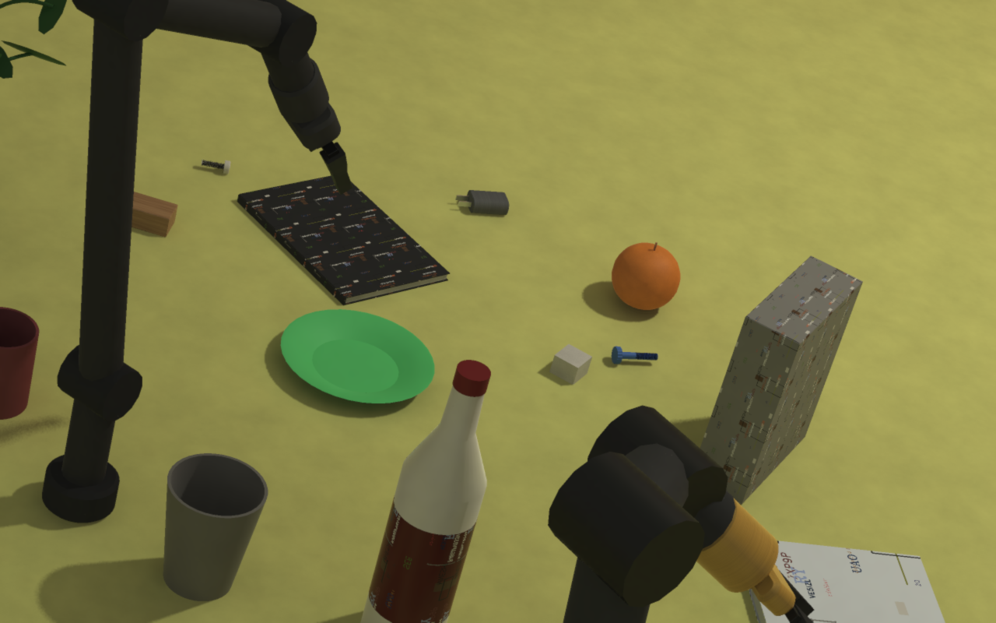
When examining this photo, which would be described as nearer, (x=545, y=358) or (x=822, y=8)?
(x=545, y=358)

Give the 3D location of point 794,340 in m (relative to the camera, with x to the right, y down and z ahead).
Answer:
(0.291, 0.029, 2.521)

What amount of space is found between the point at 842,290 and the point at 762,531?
1.467 feet

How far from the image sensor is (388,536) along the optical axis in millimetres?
2265

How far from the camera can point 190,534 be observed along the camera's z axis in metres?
2.27

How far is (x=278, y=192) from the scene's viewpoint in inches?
114.17

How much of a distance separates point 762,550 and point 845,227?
99.0 centimetres

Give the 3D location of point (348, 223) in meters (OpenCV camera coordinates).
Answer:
(-0.168, -0.098, 2.880)

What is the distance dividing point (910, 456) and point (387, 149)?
73.2 centimetres

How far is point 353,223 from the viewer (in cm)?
288.2

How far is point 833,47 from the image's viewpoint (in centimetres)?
357.0

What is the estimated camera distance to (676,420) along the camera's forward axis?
107.45 inches

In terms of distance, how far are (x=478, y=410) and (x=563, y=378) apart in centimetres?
55.4

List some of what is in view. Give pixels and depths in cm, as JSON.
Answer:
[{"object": "charger", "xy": [485, 202], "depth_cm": 297.3}, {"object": "box", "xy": [778, 374], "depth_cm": 254.5}]

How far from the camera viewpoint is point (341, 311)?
2.72m

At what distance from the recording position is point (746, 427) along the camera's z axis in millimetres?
2589

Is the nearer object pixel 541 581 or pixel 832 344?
pixel 541 581
